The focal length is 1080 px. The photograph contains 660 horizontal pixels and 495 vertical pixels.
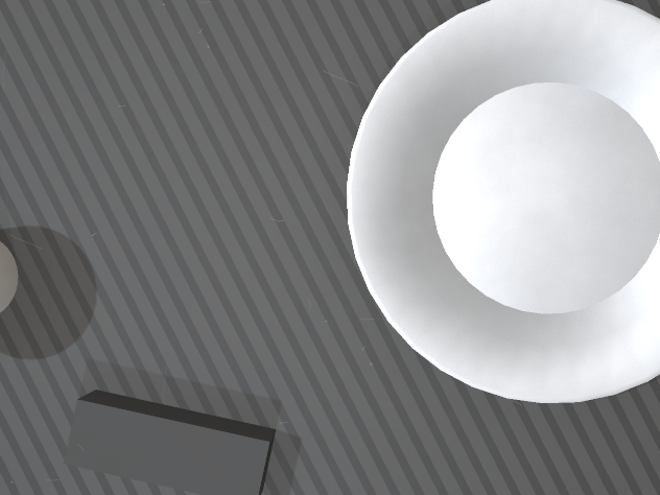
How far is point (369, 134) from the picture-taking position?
61.4 centimetres

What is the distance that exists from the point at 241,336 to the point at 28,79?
7.74 inches

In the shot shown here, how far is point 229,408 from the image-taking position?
63.4 cm

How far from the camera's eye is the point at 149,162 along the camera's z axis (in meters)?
0.636

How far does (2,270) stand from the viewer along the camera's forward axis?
1.973 feet

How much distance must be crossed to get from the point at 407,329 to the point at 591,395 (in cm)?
10.9

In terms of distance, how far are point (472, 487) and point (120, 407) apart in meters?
0.207

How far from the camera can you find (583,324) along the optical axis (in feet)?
2.035

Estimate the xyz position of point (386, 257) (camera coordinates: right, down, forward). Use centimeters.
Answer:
(3.2, 0.6, 61.7)

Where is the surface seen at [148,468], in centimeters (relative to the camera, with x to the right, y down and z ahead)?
(-9.9, 12.1, 59.5)

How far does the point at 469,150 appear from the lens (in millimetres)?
625

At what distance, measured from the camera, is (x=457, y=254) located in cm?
62.6

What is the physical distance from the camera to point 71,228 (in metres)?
0.637

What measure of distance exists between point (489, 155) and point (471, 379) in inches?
5.08
